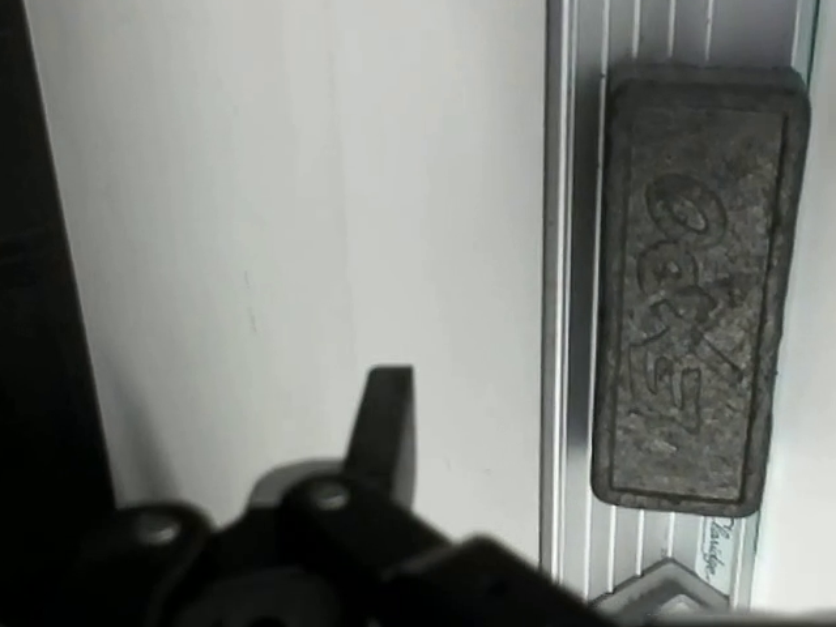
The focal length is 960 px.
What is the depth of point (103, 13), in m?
0.82
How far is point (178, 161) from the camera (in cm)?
74.0
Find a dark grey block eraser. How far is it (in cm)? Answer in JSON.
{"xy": [707, 132], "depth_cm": 23.5}
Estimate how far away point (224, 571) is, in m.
0.11
